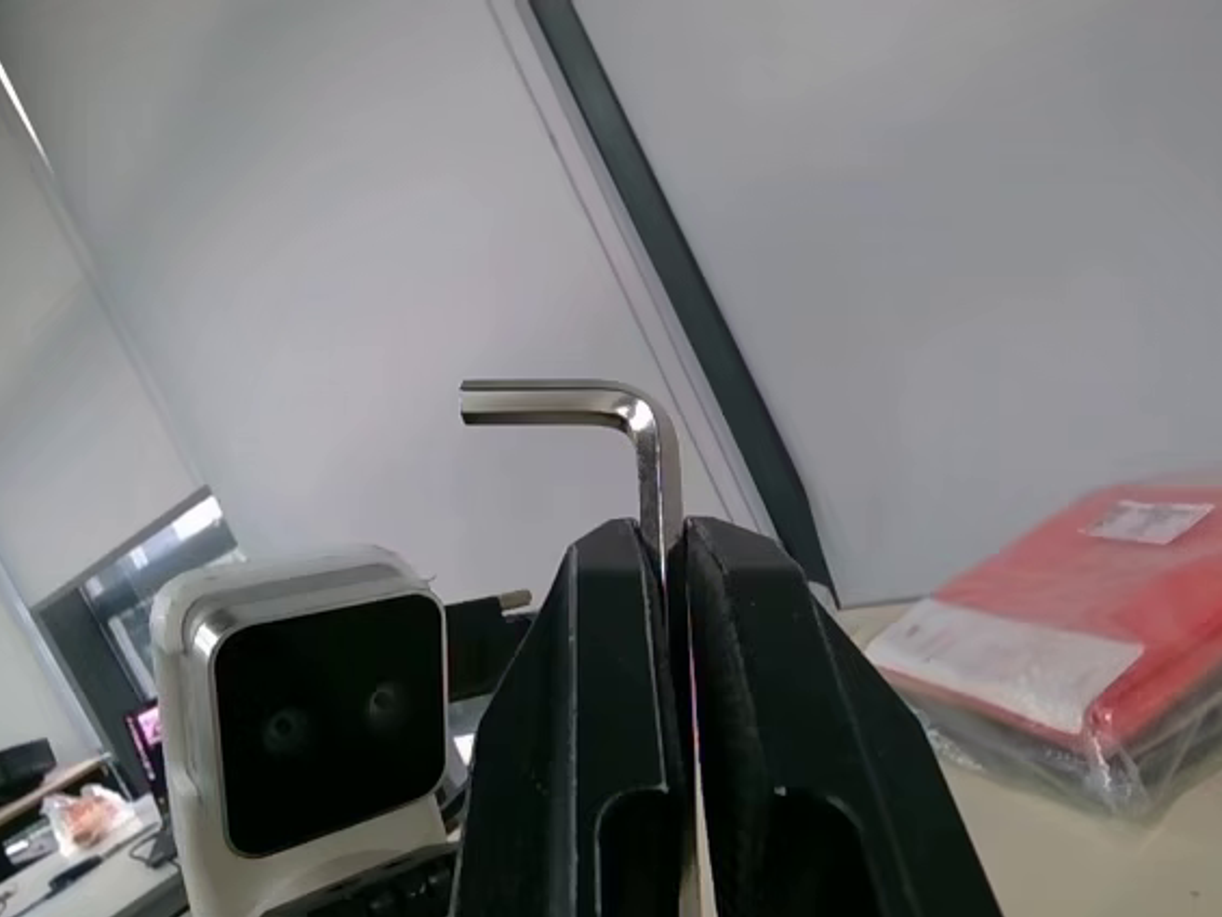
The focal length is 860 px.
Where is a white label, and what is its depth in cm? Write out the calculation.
Location: (1145, 522)
Edges: (1100, 520), (1197, 524)
Span in the image = √((1197 − 1100)² + (524 − 520)²) = 97 px
True span ≈ 5.5 cm
Distance from the camera = focal length × true span ÷ span in the image = 860 × 5.5 ÷ 97 = 48.8 cm
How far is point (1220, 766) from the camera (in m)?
0.353
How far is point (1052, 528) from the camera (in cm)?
51.9
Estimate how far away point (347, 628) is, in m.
0.147
